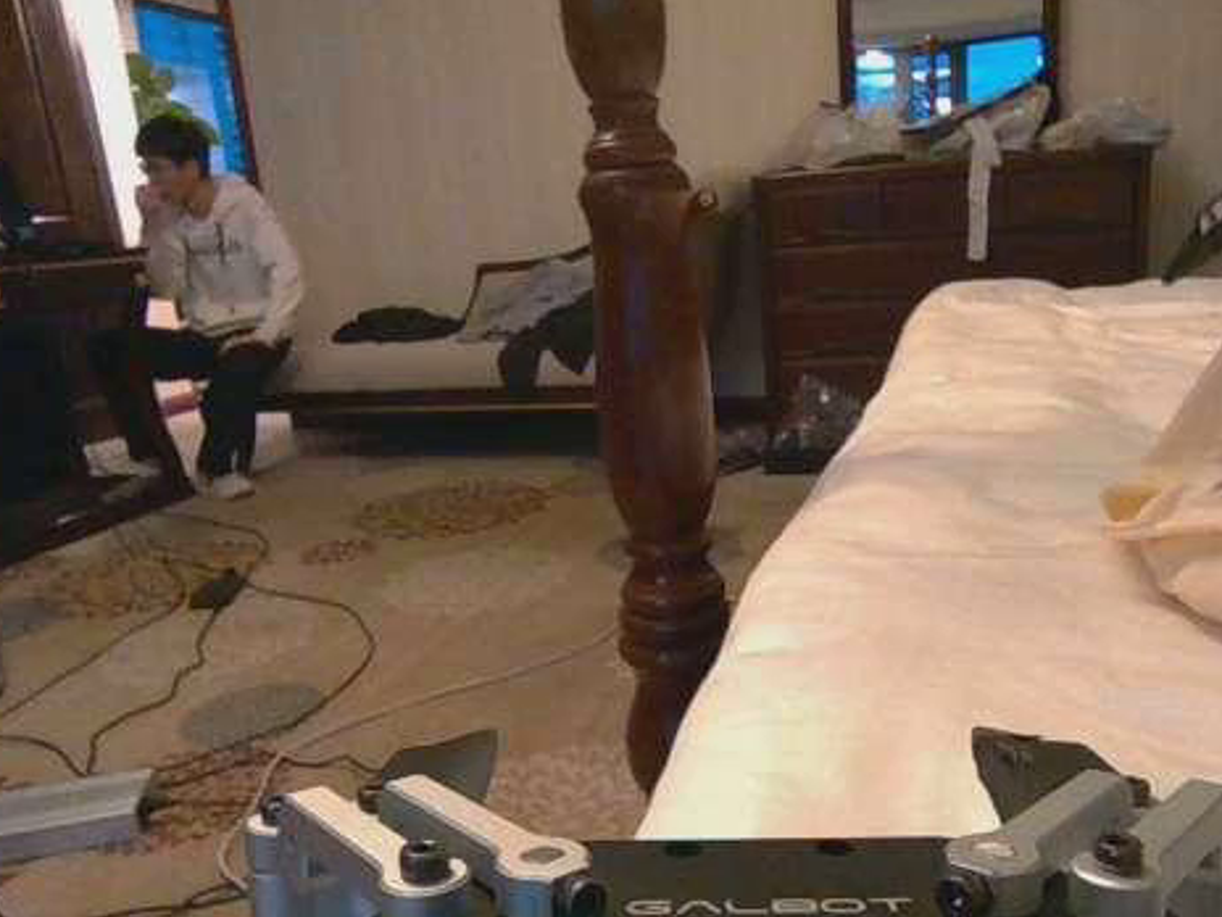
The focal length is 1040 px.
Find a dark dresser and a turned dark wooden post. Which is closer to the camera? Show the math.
Dark dresser: pixel (854, 241), depth ~ 326.0 cm
Turned dark wooden post: pixel (643, 206), depth ~ 80.6 cm
Compare the depths: 80.6 < 326.0
Closer: turned dark wooden post
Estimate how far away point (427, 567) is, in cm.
257.6
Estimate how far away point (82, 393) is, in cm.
358.3
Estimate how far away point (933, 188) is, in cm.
315.0
